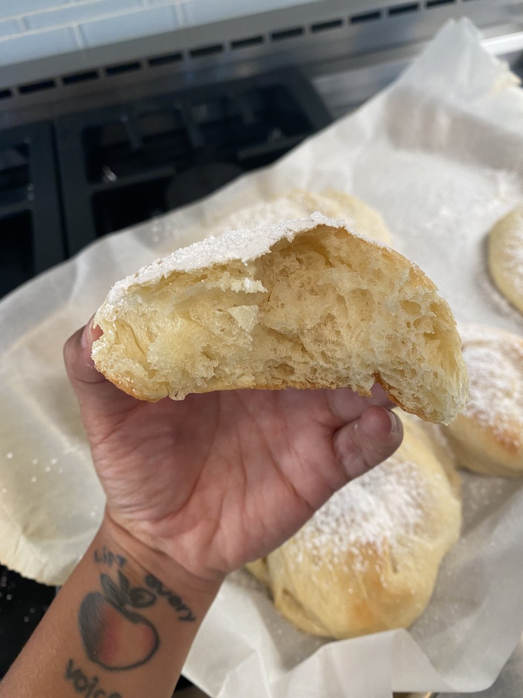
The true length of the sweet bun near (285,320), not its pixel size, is 10.5 centimeters.
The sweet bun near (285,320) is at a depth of 23.5 centimeters.
